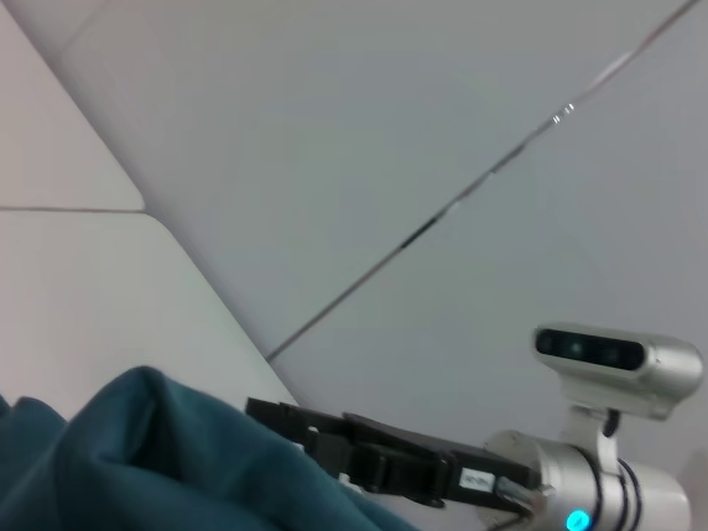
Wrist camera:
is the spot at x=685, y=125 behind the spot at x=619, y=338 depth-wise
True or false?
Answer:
true
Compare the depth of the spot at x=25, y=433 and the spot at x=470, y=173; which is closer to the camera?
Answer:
the spot at x=25, y=433
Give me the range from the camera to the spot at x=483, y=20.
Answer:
0.668 m
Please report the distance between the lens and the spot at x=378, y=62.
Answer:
0.697 m
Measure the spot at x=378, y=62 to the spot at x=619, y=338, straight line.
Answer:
0.372 m
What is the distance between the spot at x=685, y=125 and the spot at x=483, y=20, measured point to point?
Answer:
0.190 m
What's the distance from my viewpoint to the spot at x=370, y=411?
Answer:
0.723 m
